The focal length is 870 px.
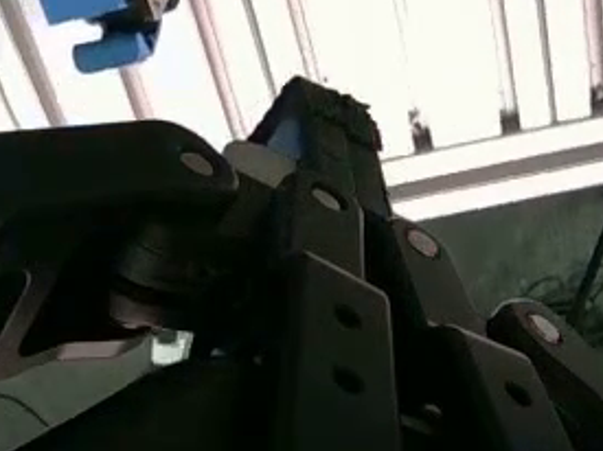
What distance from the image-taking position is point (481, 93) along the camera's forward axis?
388mm

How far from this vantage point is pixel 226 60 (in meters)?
0.38

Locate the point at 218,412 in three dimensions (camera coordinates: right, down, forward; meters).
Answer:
(-0.008, 0.018, 0.084)

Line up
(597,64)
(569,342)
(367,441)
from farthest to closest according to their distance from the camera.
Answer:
(597,64)
(569,342)
(367,441)

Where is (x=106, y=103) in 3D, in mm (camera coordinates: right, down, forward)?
(-89, -55, 390)

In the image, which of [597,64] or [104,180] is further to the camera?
[597,64]

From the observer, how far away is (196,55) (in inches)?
14.87

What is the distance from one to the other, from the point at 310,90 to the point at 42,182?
78 mm

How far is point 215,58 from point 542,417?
305 millimetres

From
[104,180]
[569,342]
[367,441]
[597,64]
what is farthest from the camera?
[597,64]

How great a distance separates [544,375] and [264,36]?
0.28 meters

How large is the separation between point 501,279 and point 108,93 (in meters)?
1.17

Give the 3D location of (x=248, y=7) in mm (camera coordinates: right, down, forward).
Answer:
(-22, -93, 366)

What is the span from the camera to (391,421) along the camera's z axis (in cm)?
8.3

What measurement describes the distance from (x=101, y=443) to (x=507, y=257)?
1.42 meters

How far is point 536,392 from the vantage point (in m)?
0.10

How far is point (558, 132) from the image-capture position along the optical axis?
1.304ft

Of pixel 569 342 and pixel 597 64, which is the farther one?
pixel 597 64

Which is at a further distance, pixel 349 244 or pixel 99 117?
pixel 99 117

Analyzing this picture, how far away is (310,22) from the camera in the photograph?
0.37 meters

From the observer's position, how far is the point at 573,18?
0.37 m

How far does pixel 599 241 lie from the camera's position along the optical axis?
4.549 ft

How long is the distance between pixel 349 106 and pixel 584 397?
74mm
